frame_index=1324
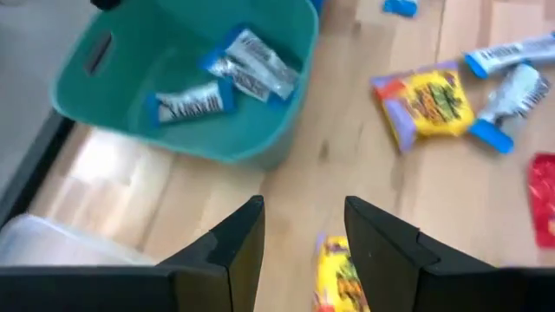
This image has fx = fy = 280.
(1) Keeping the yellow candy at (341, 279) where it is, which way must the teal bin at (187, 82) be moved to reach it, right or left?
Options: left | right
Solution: right
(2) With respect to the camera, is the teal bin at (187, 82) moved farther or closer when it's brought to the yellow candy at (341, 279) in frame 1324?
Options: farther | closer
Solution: closer
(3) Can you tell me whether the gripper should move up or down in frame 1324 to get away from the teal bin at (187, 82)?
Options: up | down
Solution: down
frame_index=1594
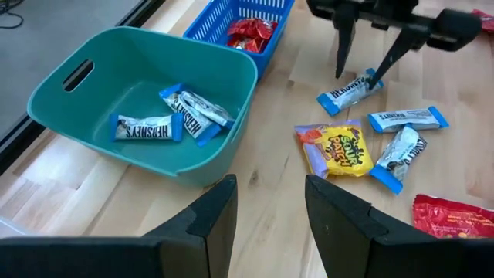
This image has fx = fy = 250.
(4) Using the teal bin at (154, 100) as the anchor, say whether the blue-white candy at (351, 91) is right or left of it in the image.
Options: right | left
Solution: right
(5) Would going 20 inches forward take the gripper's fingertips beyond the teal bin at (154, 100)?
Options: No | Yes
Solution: Yes
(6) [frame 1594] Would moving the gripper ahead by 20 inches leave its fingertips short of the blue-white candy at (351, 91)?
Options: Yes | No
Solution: No
